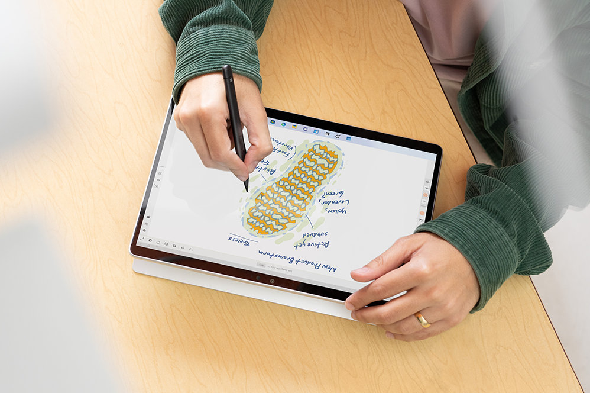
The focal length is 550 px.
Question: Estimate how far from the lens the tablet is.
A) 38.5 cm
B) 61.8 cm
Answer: B)

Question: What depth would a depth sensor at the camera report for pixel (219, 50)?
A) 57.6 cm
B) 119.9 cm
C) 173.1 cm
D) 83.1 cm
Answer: A)

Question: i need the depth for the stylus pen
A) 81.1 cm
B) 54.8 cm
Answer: B)

